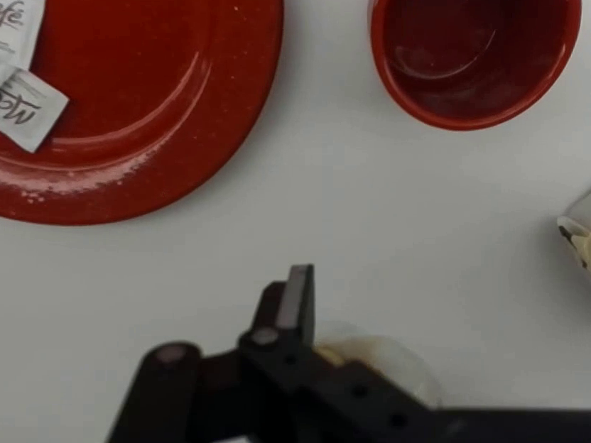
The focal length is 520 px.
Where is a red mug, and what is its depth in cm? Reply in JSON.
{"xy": [474, 31], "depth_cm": 30.2}
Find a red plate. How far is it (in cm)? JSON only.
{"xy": [158, 45], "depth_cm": 29.5}
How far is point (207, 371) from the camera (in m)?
0.11
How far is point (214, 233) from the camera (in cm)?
34.8
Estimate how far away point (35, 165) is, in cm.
31.3
